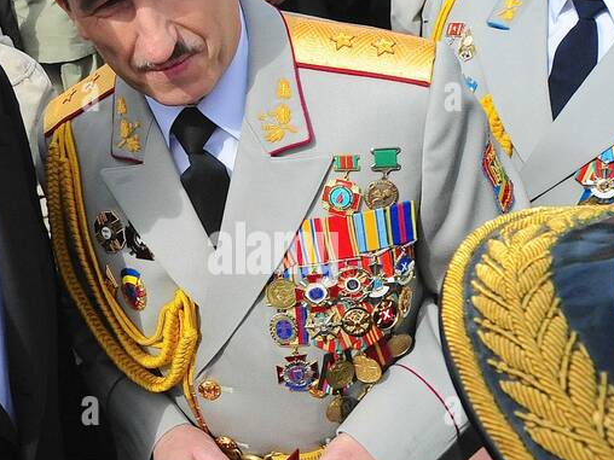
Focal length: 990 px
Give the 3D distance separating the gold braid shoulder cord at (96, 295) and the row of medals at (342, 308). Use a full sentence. A straight line from the gold braid shoulder cord at (96, 295) to the row of medals at (342, 308) would be 24.4cm long.
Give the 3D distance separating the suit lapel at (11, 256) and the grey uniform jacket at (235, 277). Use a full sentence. A straight line from the suit lapel at (11, 256) to the grey uniform jacket at (235, 277) would be 19.3cm long.
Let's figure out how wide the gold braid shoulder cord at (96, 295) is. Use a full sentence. Measured across, the gold braid shoulder cord at (96, 295) comes to 9.9cm.
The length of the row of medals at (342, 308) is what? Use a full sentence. At its longest, the row of medals at (342, 308) measures roughly 23.3cm.
